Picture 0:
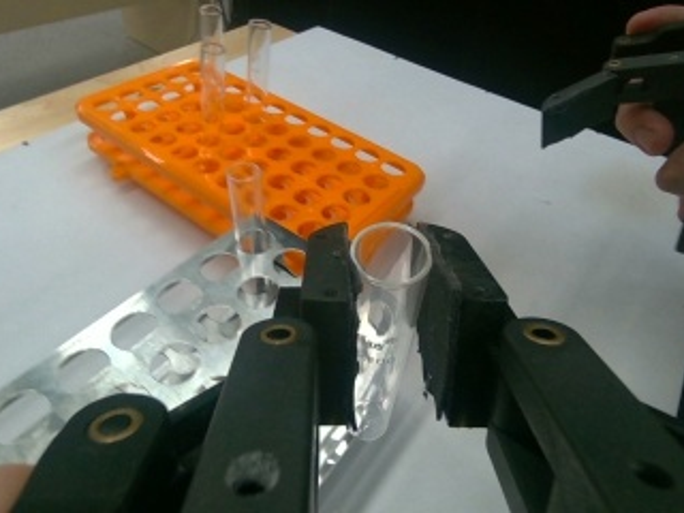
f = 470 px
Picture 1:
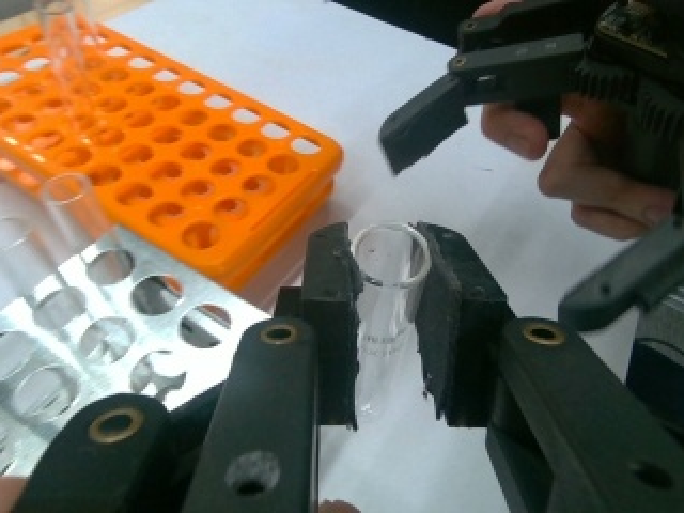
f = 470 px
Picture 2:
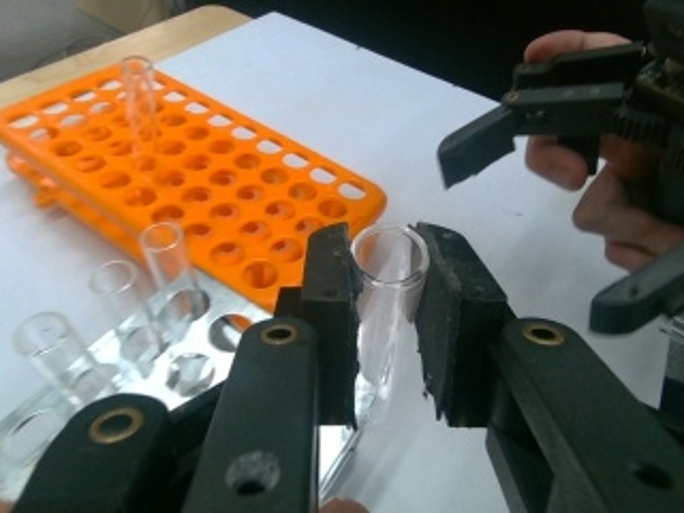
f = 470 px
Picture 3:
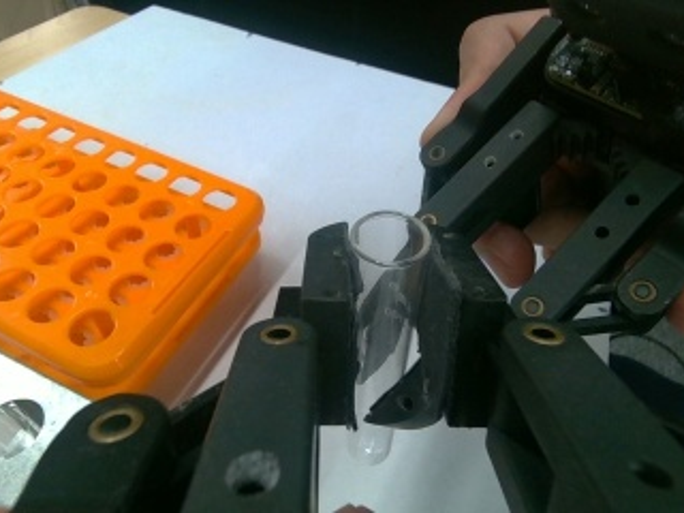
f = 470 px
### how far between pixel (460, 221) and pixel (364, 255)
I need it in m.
0.045 m

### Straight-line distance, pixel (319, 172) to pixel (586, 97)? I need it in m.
0.236 m

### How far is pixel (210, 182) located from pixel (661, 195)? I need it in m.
0.205 m

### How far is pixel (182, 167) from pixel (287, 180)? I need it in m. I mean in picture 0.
0.068 m

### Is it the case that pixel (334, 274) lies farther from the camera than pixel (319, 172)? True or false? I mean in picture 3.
false

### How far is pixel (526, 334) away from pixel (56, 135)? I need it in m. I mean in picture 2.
0.322 m

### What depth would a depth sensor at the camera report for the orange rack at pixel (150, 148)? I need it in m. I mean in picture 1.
0.257 m

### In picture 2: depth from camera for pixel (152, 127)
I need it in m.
0.268 m

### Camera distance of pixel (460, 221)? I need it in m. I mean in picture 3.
0.124 m

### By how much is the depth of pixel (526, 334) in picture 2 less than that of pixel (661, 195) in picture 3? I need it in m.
0.029 m

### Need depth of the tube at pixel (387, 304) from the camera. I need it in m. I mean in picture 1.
0.096 m

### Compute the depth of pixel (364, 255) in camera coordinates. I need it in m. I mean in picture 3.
0.090 m

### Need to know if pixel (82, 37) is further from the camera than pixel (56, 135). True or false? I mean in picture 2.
true

